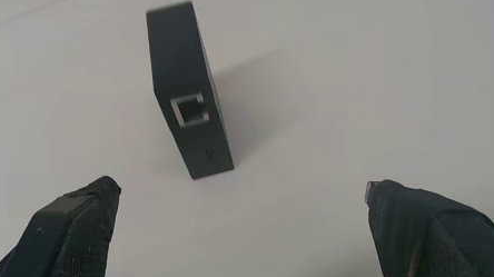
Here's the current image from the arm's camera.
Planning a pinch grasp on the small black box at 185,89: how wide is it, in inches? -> 0.7
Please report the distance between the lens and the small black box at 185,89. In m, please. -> 0.139
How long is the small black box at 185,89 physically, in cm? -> 6.4
